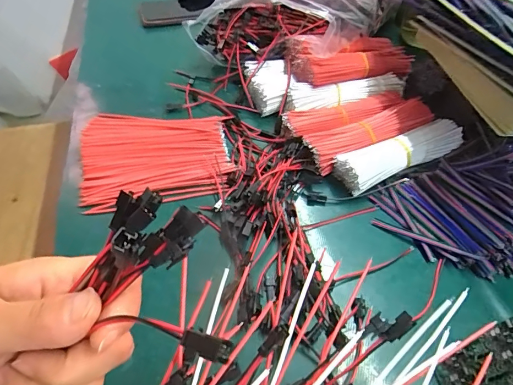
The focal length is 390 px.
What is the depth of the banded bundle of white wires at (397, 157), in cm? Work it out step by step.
Edge pixels: (338, 180), (456, 125)
Actual span: about 13.5 cm
Span in pixels = sqrt((456 - 338)^2 + (180 - 125)^2) = 130 px
Distance = focal length * actual span / span in pixels = 390 * 13.5 / 130 = 40.5 cm
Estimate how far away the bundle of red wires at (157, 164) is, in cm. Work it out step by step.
Edge pixels: (81, 165), (237, 166)
Actual span: about 16.2 cm
Span in pixels = sqrt((237 - 81)^2 + (166 - 165)^2) = 156 px
Distance = focal length * actual span / span in pixels = 390 * 16.2 / 156 = 40.5 cm
